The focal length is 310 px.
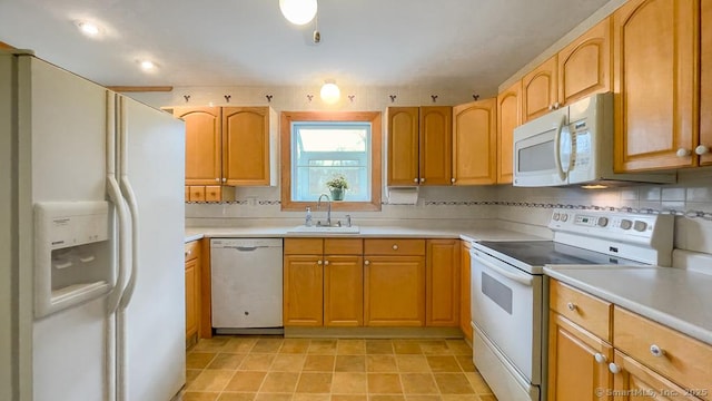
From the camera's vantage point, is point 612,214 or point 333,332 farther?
point 333,332

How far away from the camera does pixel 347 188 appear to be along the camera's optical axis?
10.4ft

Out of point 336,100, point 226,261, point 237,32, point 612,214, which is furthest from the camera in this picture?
point 336,100

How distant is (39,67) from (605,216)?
2.52 m

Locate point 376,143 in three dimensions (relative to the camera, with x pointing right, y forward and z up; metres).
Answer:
(0.21, 3.11, 0.58)

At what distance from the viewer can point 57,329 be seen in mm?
999

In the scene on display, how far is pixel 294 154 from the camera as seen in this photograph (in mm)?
3174

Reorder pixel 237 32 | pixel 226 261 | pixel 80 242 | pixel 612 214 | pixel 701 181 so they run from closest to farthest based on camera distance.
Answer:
pixel 80 242 → pixel 701 181 → pixel 612 214 → pixel 237 32 → pixel 226 261

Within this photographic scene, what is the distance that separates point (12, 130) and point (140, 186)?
47 centimetres

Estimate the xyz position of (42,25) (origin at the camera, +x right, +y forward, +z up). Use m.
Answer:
(-2.05, 2.01, 1.15)

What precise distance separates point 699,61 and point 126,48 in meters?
3.27

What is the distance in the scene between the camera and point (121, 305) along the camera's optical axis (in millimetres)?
1217

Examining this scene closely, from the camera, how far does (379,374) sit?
2.05m

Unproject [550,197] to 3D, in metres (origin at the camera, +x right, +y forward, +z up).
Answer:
(1.48, 2.34, 0.02)

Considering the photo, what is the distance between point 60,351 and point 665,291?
2.07 m

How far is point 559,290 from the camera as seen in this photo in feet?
4.44

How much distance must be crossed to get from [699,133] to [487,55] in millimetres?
1623

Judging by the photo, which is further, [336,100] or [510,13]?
[336,100]

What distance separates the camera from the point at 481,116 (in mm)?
2629

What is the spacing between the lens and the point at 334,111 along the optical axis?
3086 millimetres

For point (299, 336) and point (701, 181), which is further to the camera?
point (299, 336)

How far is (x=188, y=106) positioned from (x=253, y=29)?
1.29 m

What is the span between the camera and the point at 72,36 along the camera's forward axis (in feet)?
7.02
